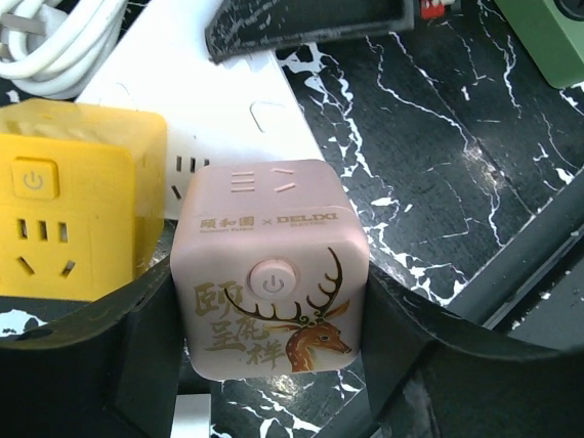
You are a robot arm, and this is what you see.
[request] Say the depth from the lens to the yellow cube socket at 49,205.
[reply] Depth: 12.6 centimeters.
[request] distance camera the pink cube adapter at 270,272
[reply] The pink cube adapter at 270,272 sits about 10.9 centimeters away.
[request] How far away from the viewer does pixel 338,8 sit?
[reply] About 14.2 centimeters.
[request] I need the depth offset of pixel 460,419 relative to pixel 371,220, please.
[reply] -17.4 centimeters.
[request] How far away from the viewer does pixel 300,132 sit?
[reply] The depth is 19.2 centimeters.
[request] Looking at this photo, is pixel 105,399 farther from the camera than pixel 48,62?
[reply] no
